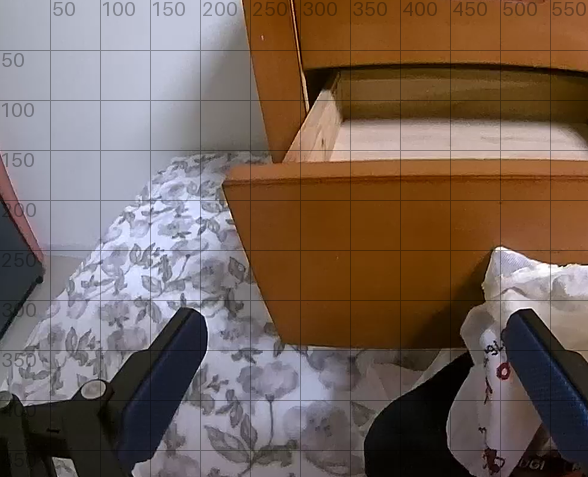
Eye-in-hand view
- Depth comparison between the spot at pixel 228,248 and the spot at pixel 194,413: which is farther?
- The spot at pixel 228,248
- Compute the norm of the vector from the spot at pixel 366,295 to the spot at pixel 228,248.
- 38.3 centimeters
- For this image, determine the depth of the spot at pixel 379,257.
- 20.1 centimeters
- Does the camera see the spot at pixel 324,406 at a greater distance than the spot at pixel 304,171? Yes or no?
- Yes
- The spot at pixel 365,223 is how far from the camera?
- 18.8 centimeters
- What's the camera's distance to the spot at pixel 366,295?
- 22.4 centimeters
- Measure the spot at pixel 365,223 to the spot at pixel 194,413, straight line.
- 31.4 centimeters
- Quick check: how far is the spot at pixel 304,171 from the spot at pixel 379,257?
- 6.4 centimeters
